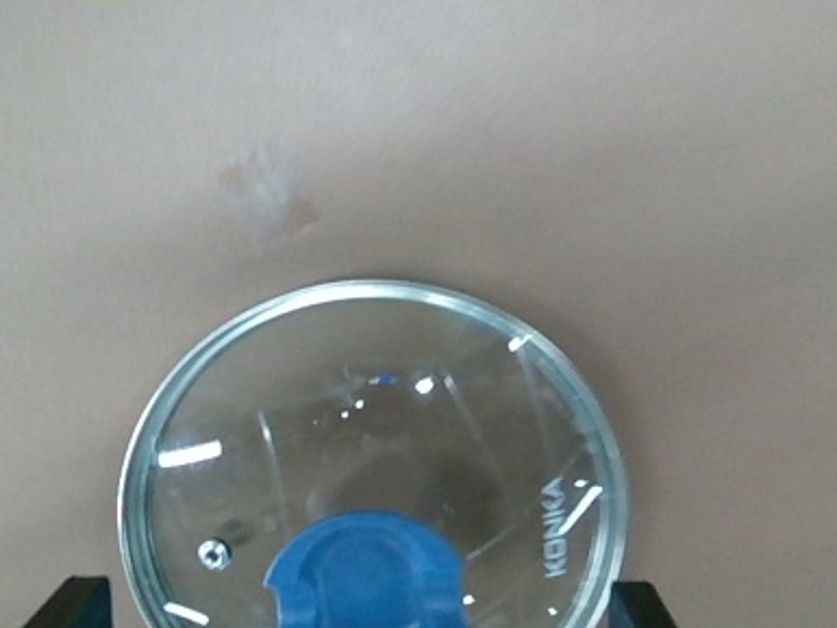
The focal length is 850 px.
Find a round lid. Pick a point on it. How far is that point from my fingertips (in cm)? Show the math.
Where the fingertips would meet: pixel (364, 597), depth ≈ 16.4 cm
Round lid: pixel (446, 437), depth ≈ 29.1 cm
Forward = object depth − fingertip depth = 29.1 − 16.4 = 12.7 cm
Right of the fingertips ≈ 2.0 cm
Down from the fingertips ≈ -0.8 cm
Distance = √(forward² + right² + down²) = √(12.7² + 2.0² + (-0.8)²) = 12.9 cm
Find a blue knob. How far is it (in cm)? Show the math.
Position in the image: (364, 583)
Edges: (279, 613), (461, 600)
Size in pixels = √((461 − 279)² + (613 − 600)²) = 182 px
Actual size ≈ 5.3 cm
Distance from the camera = focal length × actual size ÷ size in pixels = 850 × 5.3 ÷ 182 = 24.8 cm
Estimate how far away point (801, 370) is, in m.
0.290
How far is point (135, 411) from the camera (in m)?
0.286
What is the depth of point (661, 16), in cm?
26.6
